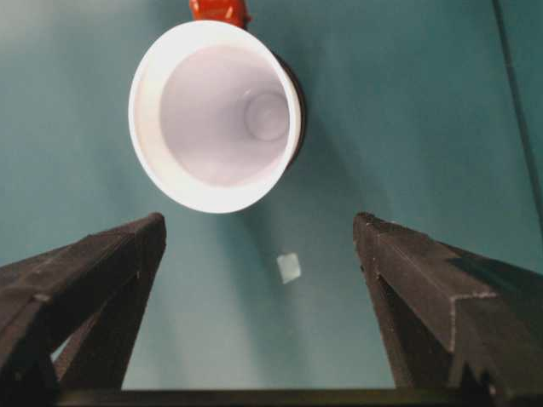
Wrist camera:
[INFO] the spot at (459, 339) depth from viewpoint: 67 mm
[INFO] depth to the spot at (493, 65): 308 mm
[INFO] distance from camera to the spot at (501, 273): 77 mm
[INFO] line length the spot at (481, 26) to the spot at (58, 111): 255 mm
